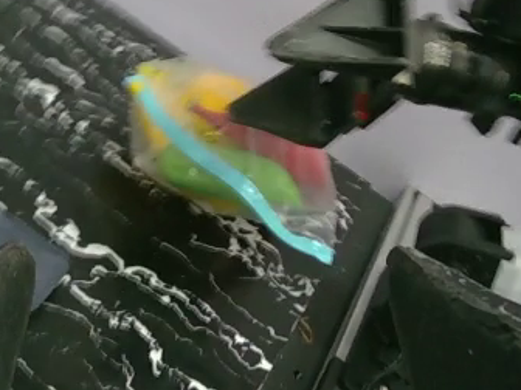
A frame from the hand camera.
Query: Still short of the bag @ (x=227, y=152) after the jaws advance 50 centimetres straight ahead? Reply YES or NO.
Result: NO
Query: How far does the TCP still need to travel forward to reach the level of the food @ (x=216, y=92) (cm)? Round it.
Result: The forward distance from the fingertips along the approach axis to the food @ (x=216, y=92) is 35 centimetres.
